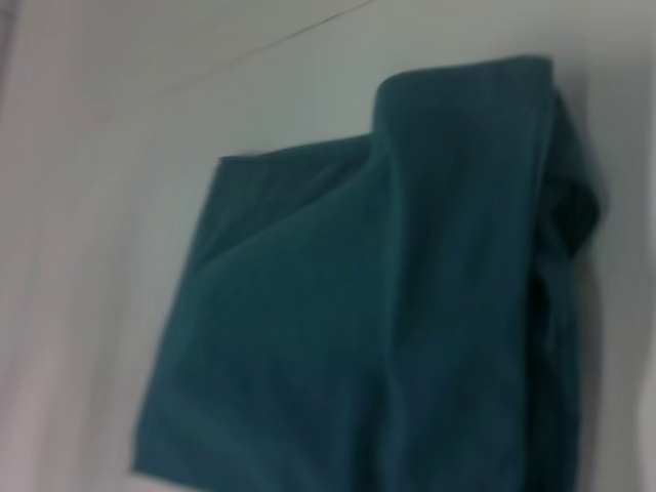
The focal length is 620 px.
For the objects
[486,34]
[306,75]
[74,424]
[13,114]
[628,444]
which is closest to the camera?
[628,444]

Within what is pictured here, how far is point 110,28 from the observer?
0.627 metres

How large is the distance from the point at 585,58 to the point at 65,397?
1.490 feet

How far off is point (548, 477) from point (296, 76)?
292 millimetres

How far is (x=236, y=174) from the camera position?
0.424 metres

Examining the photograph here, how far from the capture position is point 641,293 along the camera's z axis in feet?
0.811

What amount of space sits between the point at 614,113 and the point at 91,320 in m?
0.416

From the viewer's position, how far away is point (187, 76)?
51.2 cm

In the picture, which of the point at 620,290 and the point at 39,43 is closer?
the point at 620,290

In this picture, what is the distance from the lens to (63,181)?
0.612 meters

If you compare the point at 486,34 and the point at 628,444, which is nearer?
the point at 628,444

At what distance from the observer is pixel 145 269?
481 mm

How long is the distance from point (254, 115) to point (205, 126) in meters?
0.055

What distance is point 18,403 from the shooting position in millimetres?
564

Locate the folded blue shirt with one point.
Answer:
(390,306)

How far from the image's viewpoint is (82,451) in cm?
47.6

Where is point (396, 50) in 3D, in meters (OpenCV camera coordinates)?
(0.036, -0.117, 0.369)

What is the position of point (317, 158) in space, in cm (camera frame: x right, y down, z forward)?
(-1.1, -5.5, 37.8)
